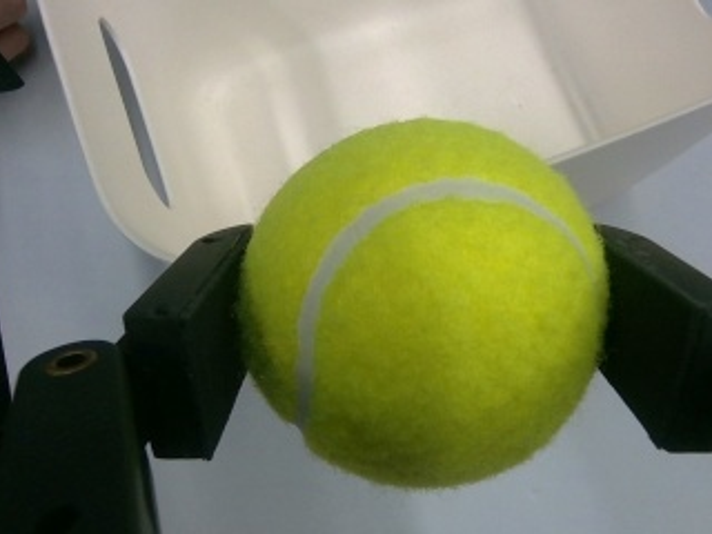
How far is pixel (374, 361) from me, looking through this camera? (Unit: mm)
Close to 70 millimetres.
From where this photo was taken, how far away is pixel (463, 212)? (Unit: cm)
Depth: 7.2 centimetres.
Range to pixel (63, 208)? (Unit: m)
0.295 metres from the camera.
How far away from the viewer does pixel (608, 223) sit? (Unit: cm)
Somewhere near 28.0 centimetres.
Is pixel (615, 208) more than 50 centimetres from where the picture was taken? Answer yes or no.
No.
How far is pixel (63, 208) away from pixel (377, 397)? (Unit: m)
I'd say 0.290 metres.
